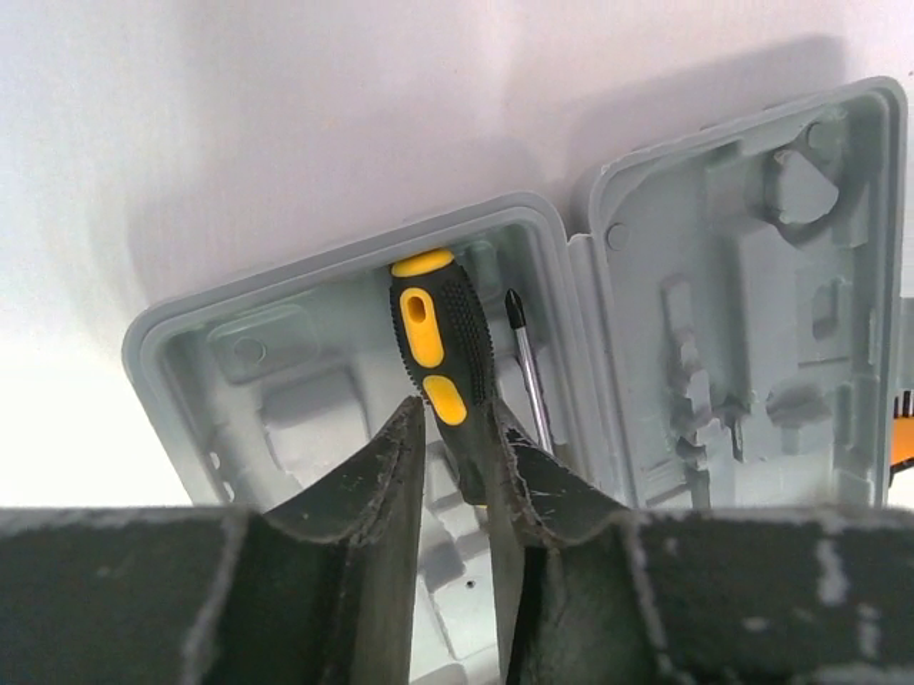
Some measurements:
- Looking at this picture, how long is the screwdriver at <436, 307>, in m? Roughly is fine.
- At its longest, the screwdriver at <436, 307> measures roughly 0.06 m.
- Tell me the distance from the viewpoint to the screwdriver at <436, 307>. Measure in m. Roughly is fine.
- The range from the camera to the screwdriver at <436, 307> is 0.15 m.
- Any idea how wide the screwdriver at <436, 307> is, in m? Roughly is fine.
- The physical width of the screwdriver at <436, 307> comes out to 0.02 m.
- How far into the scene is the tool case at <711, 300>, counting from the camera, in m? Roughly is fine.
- In camera coordinates, the tool case at <711, 300> has a depth of 0.19 m.
